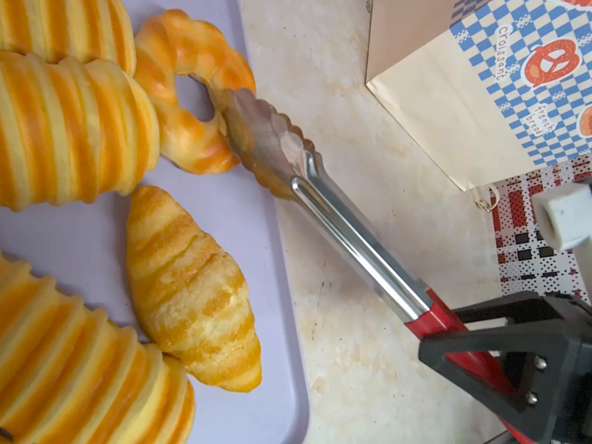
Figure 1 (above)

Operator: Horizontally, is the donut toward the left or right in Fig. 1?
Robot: left
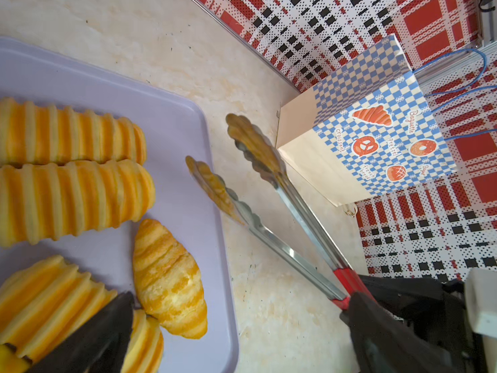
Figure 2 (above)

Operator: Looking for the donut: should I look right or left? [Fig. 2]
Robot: right
